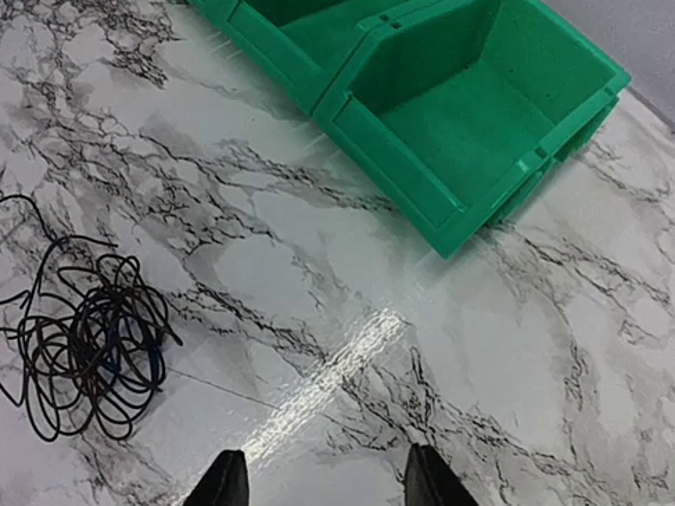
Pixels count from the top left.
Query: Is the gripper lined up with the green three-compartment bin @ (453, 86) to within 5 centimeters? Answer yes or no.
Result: no
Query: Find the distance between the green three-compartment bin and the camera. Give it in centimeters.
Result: 34.8 centimeters
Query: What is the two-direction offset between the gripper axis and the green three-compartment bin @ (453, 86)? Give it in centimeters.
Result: right by 10.0 centimeters, up by 3.4 centimeters
